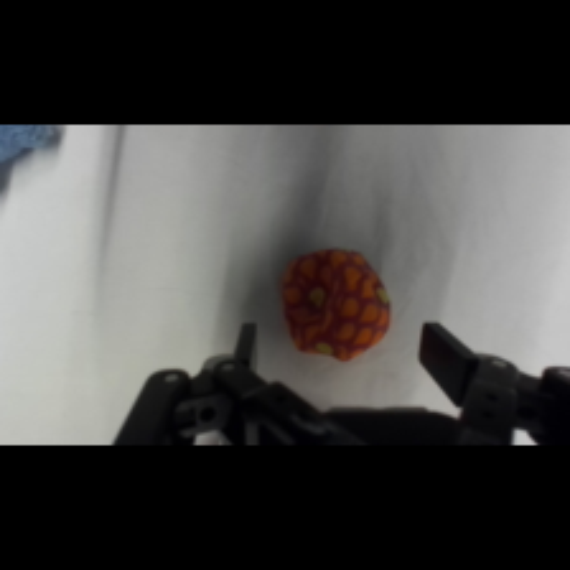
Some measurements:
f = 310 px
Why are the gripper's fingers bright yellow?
The gripper's fingers are black, not yellow.

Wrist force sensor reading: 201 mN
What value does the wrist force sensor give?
201 mN

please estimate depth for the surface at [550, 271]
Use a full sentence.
Seen from the camera, the surface at [550, 271] lies at a depth of 23.0 cm.

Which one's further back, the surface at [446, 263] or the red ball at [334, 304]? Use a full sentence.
Checking the surface at [446, 263] against the red ball at [334, 304], the farther from the camera turns out to be the surface at [446, 263].

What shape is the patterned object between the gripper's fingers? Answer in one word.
Round

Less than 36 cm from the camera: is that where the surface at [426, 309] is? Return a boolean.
true

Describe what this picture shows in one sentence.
A black robot gripper is open near a round orange and dark red patterned object on a white surface, with a bit of something blue in the top left corner.

